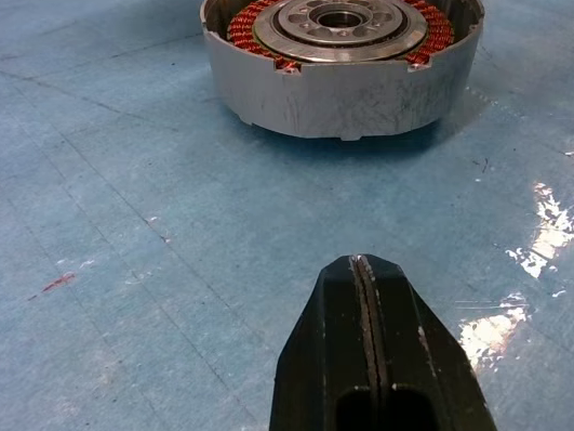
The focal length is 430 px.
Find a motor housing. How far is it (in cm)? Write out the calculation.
Location: (341, 51)
Endpoints: (208, 49), (476, 49)
Size in the image = 476 - 208 = 268 px
Real size ≈ 8.5 cm
Depth = focal length * real size / size in the image = 430 * 8.5 / 268 = 13.6 cm
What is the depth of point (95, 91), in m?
0.17
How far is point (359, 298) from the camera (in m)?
0.08
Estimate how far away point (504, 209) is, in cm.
12.8
